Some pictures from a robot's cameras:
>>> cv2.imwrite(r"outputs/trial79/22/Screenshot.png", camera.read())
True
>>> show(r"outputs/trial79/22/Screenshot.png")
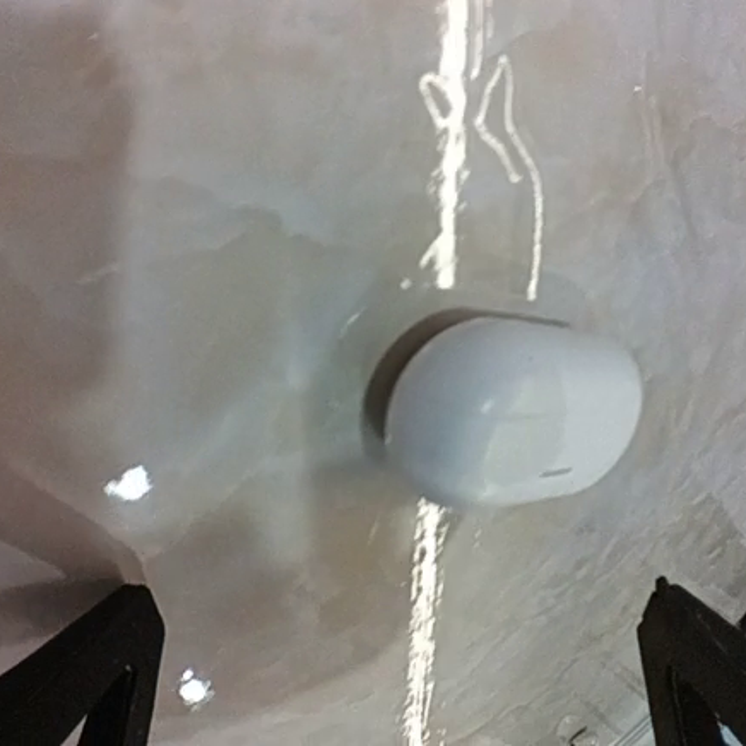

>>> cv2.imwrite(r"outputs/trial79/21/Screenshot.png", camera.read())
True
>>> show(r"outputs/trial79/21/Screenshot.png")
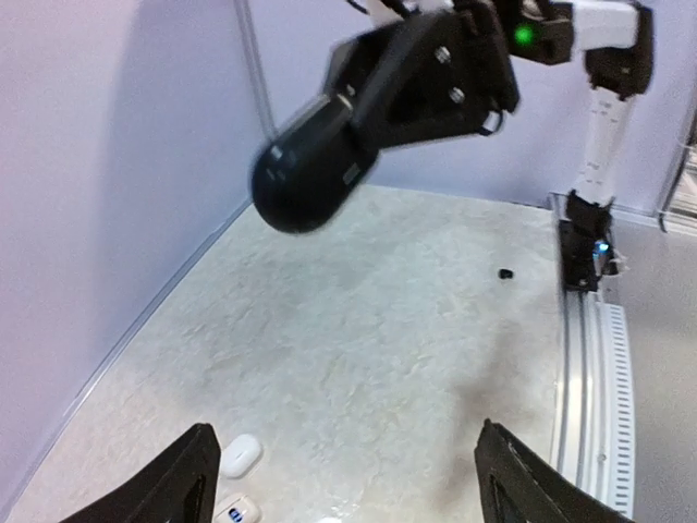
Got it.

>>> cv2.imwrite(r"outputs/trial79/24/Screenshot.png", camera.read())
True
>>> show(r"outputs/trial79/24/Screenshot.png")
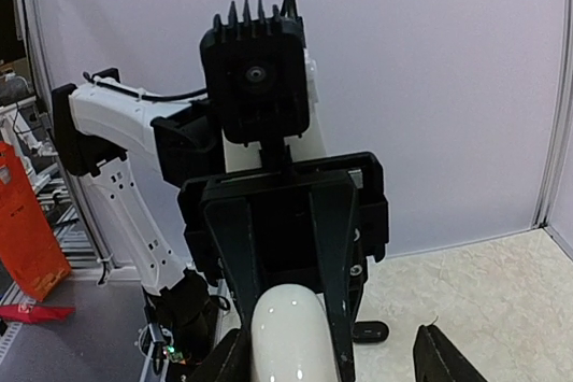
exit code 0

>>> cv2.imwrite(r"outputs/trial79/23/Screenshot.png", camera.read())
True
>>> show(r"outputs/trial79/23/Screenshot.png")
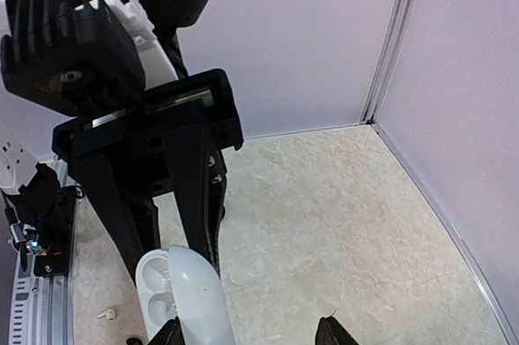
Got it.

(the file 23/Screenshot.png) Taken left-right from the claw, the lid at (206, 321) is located 1.4cm left.
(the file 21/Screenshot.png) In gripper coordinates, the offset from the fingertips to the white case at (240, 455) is 13.4cm left, 31.3cm down and 20.4cm forward.
